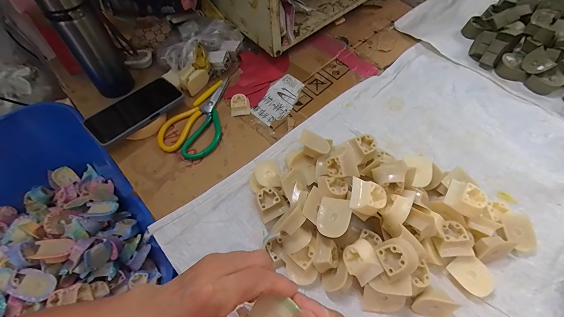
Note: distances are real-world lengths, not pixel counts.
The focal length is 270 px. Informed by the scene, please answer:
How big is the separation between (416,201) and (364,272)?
0.111 meters

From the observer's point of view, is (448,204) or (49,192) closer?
(448,204)

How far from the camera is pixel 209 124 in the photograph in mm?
503

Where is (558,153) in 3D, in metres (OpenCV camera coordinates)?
(0.444, -0.008, 0.437)

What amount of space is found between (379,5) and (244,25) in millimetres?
334

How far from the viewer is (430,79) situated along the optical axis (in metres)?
0.544

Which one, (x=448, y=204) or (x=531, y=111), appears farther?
(x=531, y=111)

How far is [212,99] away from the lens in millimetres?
536

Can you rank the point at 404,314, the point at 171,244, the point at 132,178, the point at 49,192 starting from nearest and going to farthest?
1. the point at 404,314
2. the point at 171,244
3. the point at 132,178
4. the point at 49,192

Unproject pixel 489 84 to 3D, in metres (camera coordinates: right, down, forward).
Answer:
(0.396, -0.142, 0.521)

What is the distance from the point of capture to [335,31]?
0.619m

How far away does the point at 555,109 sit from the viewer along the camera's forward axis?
0.500 metres

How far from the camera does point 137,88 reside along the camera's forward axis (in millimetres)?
533

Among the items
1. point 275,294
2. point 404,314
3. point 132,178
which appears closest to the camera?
point 275,294

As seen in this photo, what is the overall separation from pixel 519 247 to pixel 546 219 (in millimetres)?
75

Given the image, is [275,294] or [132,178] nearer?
[275,294]

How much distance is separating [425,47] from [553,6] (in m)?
0.284

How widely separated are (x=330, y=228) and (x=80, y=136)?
65.8cm

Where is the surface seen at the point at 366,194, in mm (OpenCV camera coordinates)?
(102, 43, 329)

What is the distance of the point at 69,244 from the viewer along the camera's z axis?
0.466 m

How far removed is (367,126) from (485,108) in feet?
0.723

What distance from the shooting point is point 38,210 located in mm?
627

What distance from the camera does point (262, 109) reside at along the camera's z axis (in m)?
0.520
